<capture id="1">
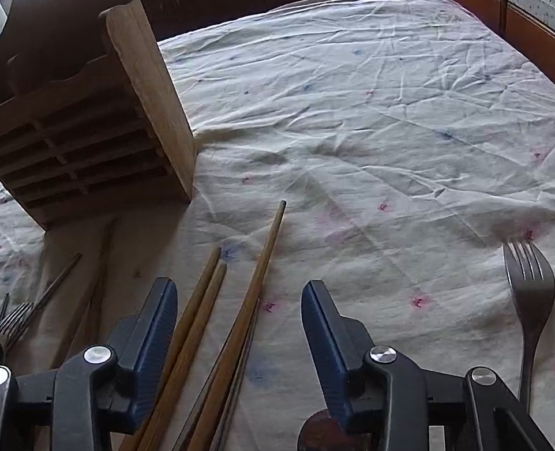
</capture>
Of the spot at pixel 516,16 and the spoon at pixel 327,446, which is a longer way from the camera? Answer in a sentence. Out of the spot at pixel 516,16 and the spoon at pixel 327,446, the one further from the camera is the spot at pixel 516,16.
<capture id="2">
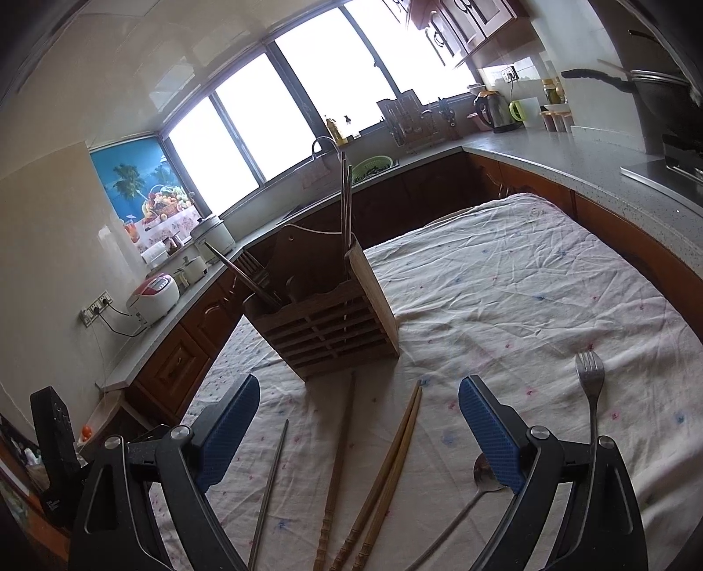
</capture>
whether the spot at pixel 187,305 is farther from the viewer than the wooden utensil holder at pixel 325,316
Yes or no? Yes.
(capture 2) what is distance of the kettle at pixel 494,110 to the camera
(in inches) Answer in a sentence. The depth of the kettle at pixel 494,110 is 39.6 inches.
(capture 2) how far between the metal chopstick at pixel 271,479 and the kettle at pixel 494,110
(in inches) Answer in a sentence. The estimated distance from the kettle at pixel 494,110 to the metal chopstick at pixel 271,479 is 64.0 inches.
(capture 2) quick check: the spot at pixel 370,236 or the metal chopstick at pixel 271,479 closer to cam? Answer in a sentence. The spot at pixel 370,236 and the metal chopstick at pixel 271,479 differ in depth, and the closer of them is the metal chopstick at pixel 271,479.
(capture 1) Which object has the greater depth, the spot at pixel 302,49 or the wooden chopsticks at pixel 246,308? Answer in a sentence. Of the pair the spot at pixel 302,49 and the wooden chopsticks at pixel 246,308, the one farther out is the spot at pixel 302,49.
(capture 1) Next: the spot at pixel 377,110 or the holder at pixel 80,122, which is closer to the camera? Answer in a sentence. The nearer to the camera, of the spot at pixel 377,110 and the holder at pixel 80,122, is the holder at pixel 80,122.
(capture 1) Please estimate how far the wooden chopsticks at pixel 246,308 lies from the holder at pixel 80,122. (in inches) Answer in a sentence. A string stretched from the wooden chopsticks at pixel 246,308 to the holder at pixel 80,122 would measure 5.7 inches.
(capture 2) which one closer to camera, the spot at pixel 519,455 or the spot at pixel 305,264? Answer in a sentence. From the camera's viewpoint, the closer of the spot at pixel 519,455 and the spot at pixel 305,264 is the spot at pixel 519,455.
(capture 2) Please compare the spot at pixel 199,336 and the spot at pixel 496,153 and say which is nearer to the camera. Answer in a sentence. Of the spot at pixel 199,336 and the spot at pixel 496,153, nearest the camera position is the spot at pixel 496,153.
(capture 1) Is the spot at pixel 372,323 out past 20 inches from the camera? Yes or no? No.
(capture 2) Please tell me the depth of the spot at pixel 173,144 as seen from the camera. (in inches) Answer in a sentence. The depth of the spot at pixel 173,144 is 72.8 inches.
